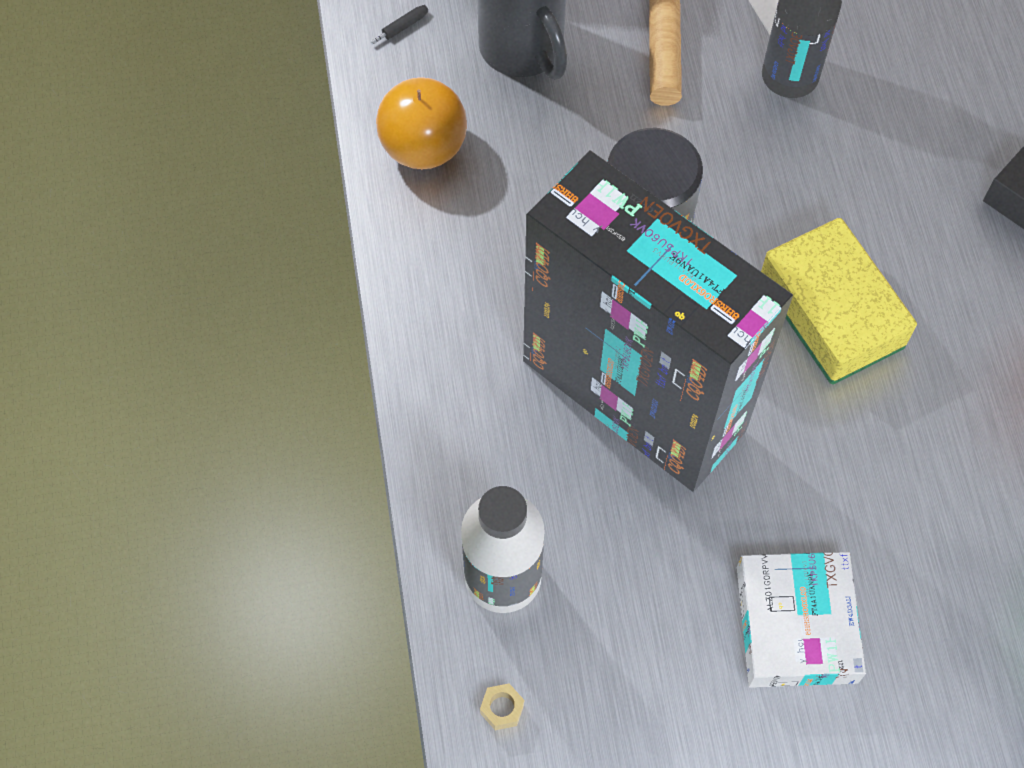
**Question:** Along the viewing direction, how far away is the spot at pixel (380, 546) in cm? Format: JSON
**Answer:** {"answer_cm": 207.1}

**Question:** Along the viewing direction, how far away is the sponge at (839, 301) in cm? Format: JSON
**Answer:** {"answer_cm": 113.8}

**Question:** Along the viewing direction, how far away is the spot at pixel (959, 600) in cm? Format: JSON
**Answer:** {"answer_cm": 108.5}

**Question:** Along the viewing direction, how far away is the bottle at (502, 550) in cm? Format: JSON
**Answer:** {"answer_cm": 98.7}

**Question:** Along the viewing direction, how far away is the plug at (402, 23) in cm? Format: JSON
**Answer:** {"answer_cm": 127.8}

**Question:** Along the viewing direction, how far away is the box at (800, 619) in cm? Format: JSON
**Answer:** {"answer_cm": 105.1}

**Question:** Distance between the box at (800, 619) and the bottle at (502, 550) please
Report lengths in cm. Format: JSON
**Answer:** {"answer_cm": 21.3}

